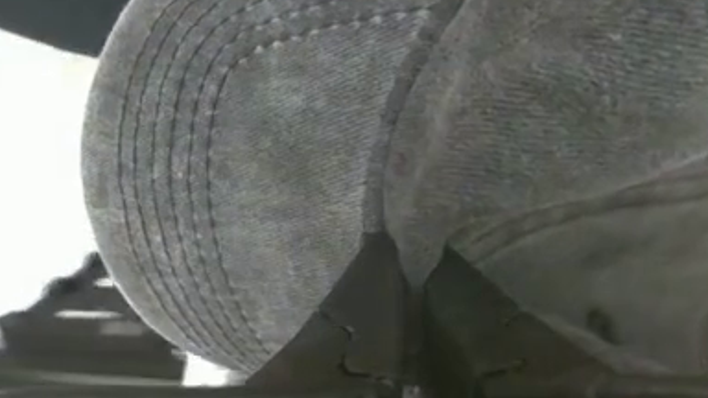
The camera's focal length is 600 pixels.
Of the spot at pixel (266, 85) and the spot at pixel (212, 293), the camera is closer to the spot at pixel (266, 85).
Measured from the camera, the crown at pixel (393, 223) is 10.4 centimeters away.
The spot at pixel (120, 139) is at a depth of 11.1 centimeters.
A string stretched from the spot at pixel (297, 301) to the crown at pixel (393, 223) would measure 2.9 centimeters.
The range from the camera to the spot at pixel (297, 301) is 12.0 centimeters.
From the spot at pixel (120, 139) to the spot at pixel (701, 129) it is 10.0 centimeters.
